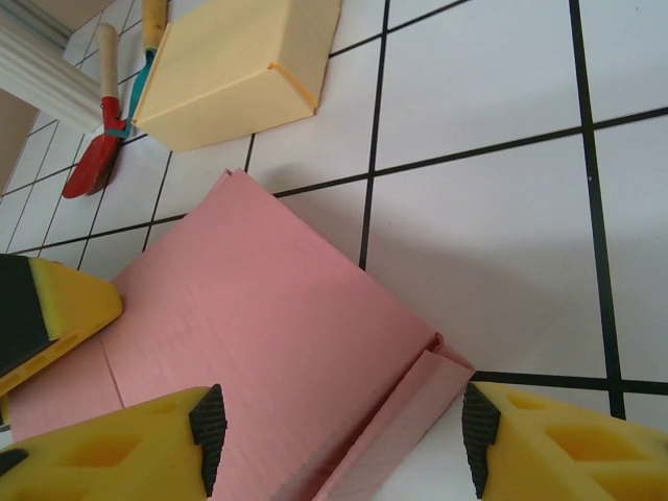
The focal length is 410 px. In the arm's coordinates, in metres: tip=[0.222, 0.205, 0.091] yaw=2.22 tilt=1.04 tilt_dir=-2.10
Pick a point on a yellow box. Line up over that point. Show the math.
Yellow box: at (235, 68)
Where the gripper would land: (462, 425)
Error right in the image ~ -0.095 m
Error up in the image ~ 0.206 m
Image right, in the arm's axes = (cos(yaw), sin(yaw)) = (cos(2.22), sin(2.22)) = (-0.605, 0.797)
Image up, in the arm's axes = (-sin(yaw), cos(yaw)) = (-0.797, -0.605)
Move = error right * image right + error up * image up = -0.095 * (-0.605, 0.797) + 0.206 * (-0.797, -0.605) = (-0.107, -0.200) m
Goal = tip + move = (0.222, 0.205) + (-0.107, -0.200) = (0.115, 0.005) m
Length of the move = sqrt((-0.107)**2 + (-0.200)**2) = 0.227 m
Lined up before moving (within 0.02 m)? 0.227 >= 0.02, so no
